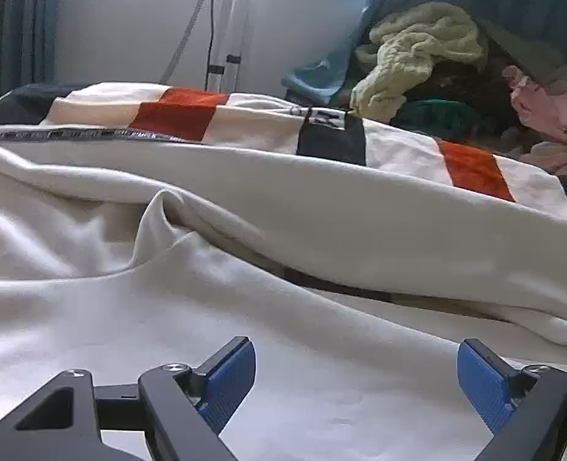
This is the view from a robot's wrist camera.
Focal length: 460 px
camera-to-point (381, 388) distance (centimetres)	26
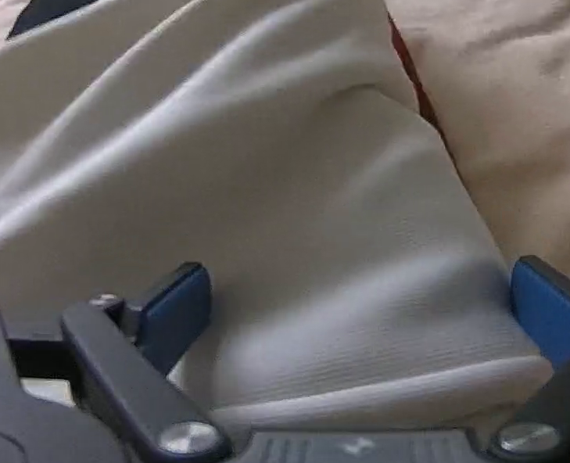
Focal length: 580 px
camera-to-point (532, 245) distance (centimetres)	18
